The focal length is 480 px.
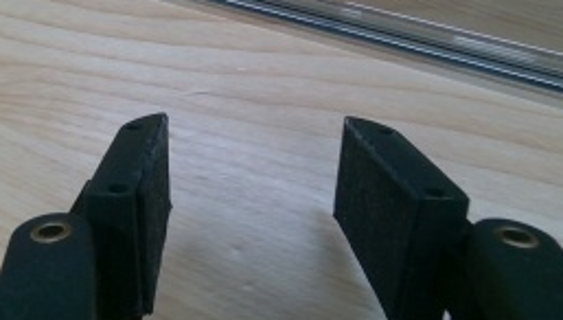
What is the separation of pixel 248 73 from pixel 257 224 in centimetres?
4.7

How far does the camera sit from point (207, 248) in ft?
0.373

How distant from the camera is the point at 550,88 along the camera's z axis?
0.141 m

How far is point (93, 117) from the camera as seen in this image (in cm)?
13.0

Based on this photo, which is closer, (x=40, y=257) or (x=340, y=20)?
(x=40, y=257)

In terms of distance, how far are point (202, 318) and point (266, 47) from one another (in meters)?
0.081

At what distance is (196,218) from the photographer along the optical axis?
11.7 centimetres

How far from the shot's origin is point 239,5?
0.152 meters

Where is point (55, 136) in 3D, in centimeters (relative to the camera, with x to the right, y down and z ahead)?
(-6.3, -0.6, 12.6)

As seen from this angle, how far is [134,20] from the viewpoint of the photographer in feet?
0.486

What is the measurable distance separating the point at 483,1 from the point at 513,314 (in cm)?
12.3

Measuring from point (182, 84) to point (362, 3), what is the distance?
0.063 m

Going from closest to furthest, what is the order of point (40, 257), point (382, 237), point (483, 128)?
point (40, 257)
point (382, 237)
point (483, 128)

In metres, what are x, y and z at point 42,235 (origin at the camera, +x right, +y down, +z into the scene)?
(-0.034, 0.011, 0.065)

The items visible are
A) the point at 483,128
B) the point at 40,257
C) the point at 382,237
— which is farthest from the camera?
the point at 483,128

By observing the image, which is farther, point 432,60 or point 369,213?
point 432,60

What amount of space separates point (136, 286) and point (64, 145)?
68 mm

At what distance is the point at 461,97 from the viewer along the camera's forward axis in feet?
0.454

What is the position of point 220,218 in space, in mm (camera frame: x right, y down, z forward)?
(-15, 14, 118)

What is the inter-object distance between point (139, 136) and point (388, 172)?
4.5cm

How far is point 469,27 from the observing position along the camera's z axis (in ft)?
0.494

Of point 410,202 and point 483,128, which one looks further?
point 483,128

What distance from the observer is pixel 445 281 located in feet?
0.258
